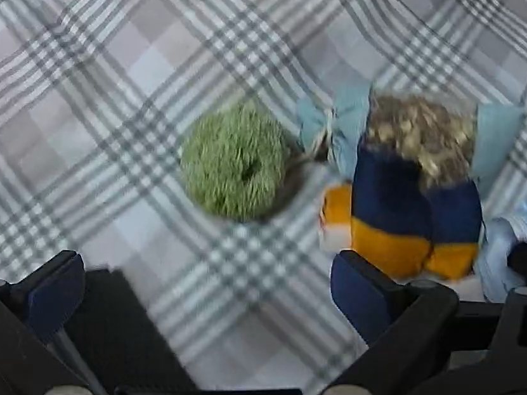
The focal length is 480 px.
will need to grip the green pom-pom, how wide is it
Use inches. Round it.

About 2 inches

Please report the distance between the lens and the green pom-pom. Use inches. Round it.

About 9 inches

